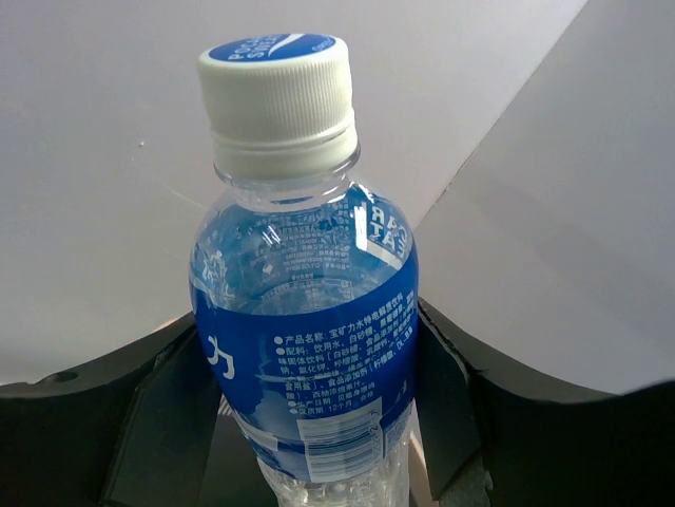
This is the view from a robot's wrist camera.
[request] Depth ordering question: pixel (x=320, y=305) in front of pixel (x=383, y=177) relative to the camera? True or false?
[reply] true
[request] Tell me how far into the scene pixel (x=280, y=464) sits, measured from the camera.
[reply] Approximately 118 millimeters.
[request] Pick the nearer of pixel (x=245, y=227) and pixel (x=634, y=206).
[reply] That would be pixel (x=245, y=227).
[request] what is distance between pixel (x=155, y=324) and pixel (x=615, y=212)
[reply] My estimate is 615 millimeters.
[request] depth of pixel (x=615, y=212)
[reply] Somewhere near 449 millimeters.
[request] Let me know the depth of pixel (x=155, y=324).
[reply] Somewhere near 609 millimeters.
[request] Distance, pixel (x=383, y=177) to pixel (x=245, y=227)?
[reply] Close to 535 millimeters.
